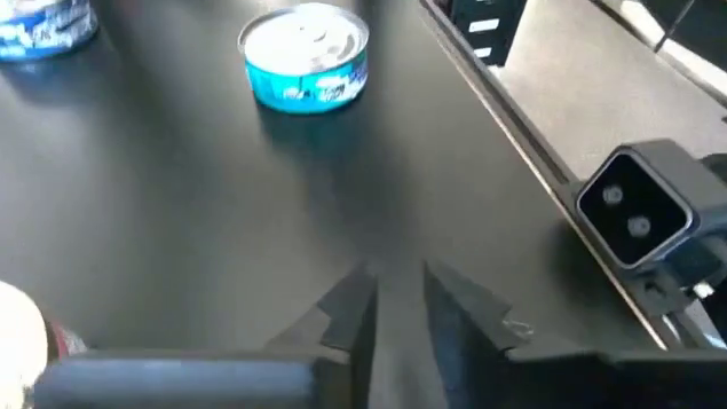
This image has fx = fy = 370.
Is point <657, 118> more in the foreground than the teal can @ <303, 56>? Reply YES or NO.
NO

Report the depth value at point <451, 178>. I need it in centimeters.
Estimated at 21.4 cm.

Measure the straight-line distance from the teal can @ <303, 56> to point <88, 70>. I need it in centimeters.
I get 17.7 cm.

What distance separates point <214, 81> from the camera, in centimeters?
Roughly 27.2 cm.

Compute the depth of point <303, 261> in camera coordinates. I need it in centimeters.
Around 18.0 cm.

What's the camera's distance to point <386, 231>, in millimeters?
191 mm.

